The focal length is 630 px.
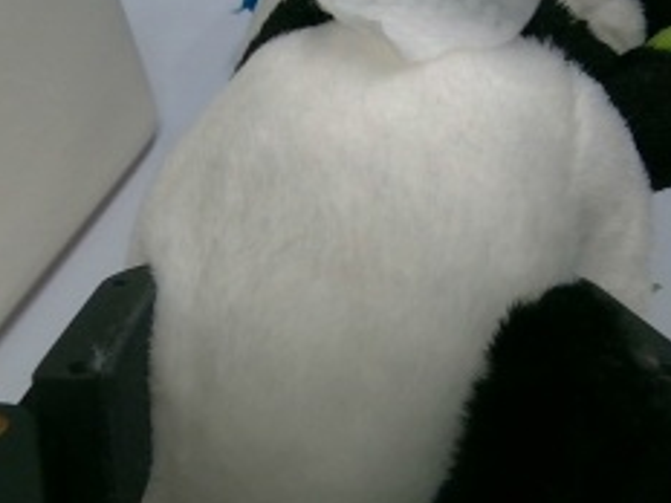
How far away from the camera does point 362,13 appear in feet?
0.27

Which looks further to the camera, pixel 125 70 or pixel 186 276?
pixel 125 70

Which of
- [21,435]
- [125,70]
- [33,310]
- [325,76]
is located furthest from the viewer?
[125,70]

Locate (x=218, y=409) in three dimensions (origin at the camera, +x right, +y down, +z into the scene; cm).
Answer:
(-1.6, 2.1, 8.2)

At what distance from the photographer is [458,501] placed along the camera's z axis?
0.270ft

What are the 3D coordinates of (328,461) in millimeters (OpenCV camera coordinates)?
(-1, 27, 81)

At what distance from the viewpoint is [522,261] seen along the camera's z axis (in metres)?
0.08

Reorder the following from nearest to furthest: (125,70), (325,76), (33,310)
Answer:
(325,76)
(33,310)
(125,70)

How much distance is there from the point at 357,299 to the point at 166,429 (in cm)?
3.4

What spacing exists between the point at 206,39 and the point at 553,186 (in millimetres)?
389

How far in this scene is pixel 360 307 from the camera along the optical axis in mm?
78

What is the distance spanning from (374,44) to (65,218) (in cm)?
25.2

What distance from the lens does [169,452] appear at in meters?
0.09

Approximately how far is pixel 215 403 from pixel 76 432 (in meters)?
0.02

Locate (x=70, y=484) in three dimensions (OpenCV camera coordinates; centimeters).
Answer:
(-3.1, 2.8, 7.1)

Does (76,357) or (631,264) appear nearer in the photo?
(76,357)

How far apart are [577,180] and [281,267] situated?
0.04 m

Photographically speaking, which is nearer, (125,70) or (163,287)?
(163,287)

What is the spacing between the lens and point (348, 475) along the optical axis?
8.1cm

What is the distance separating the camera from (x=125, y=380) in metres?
0.08

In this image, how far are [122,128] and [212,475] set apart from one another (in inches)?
10.68

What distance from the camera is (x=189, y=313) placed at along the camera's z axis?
0.08m

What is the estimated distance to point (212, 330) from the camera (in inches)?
3.24
